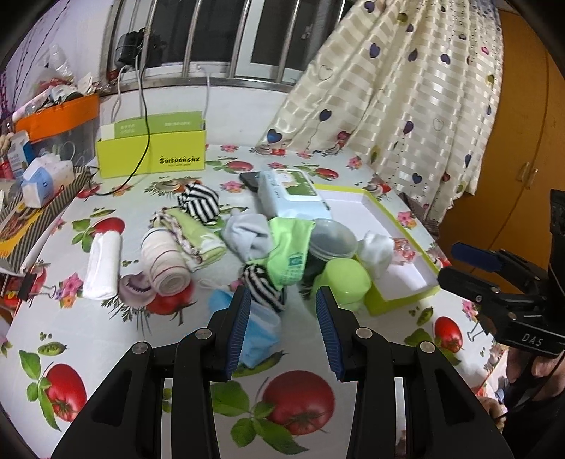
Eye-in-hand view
Hey, the place where the green cloth @ (285, 263) is: how would the yellow-green box @ (171, 152) have to move to get there, in the camera's left/right, up/down and forward/back?
1. 10 inches right / 9 inches down / 7 inches back
2. 10 inches left / 9 inches down / 7 inches back
3. 10 inches left / 9 inches up / 7 inches back
4. 10 inches right / 9 inches up / 7 inches back
=> 1. 10 inches right / 9 inches down / 7 inches back
Is the gripper opening of 1 inch wide enough to fit around the green cloth @ (285, 263)?
1. No
2. Yes
=> 1. No
